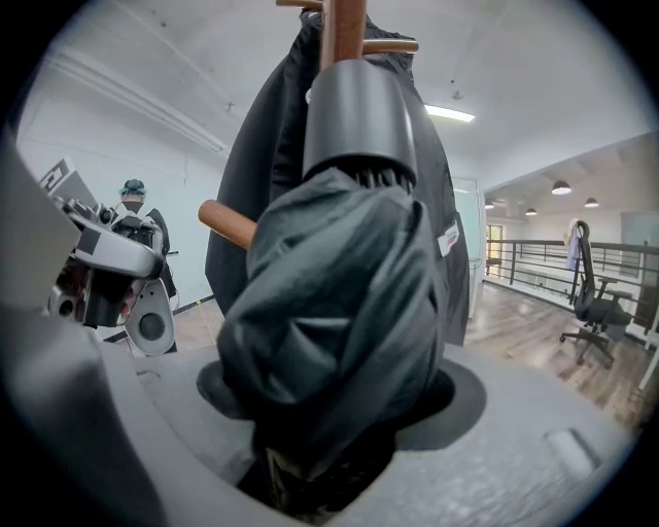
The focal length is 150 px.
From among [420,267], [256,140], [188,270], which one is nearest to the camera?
[420,267]

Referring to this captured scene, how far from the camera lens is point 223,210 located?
0.320ft

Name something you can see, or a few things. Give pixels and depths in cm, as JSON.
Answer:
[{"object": "bundled fabric", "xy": [341, 309], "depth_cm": 4.4}]

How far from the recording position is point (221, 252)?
180mm

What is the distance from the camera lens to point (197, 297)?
2223mm

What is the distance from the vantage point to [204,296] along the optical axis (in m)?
2.355

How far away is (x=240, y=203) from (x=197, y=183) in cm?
344.1

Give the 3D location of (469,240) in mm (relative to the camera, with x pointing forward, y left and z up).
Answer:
(2839, -3103, 474)

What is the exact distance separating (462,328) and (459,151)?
4.441 meters

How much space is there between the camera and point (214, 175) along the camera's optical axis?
8.536 ft

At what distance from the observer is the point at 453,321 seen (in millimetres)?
122

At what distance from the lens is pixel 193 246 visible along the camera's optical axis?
2.185m

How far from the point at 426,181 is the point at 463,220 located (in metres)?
4.048

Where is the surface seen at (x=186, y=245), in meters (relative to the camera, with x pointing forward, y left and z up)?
(2.068, 2.444, 0.267)

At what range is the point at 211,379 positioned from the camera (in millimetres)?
47

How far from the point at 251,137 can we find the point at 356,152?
198mm

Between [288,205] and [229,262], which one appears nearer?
[288,205]

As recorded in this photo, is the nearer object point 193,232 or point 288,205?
point 288,205
